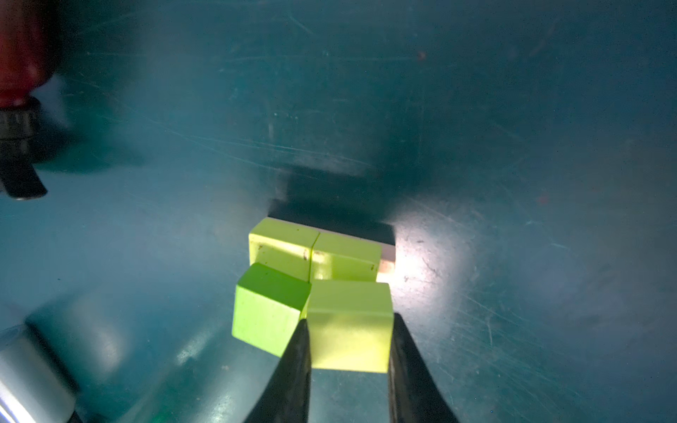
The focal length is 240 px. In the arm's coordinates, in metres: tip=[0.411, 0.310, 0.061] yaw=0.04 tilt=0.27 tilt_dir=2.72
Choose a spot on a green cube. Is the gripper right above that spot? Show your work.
Green cube: at (346, 259)
Spot straight below the gripper: (337, 330)
Error right in the picture ≈ 0.001 m
Error up in the picture ≈ 0.021 m
Picture right, in the arm's axes = (cos(yaw), sin(yaw)) = (cos(0.04), sin(0.04)) = (0.999, 0.040)
Picture up, in the arm's axes = (-sin(yaw), cos(yaw)) = (-0.040, 0.999)
Move = error right * picture right + error up * picture up = 0.001 * (0.999, 0.040) + 0.021 * (-0.040, 0.999) = (0.000, 0.021) m
Target = tip + move = (0.411, 0.310) + (0.000, 0.021) = (0.411, 0.331) m
Distance to move = sqrt(0.000^2 + 0.021^2) = 0.021 m
Lined up (within 0.02 m)? 0.021 >= 0.02, so no
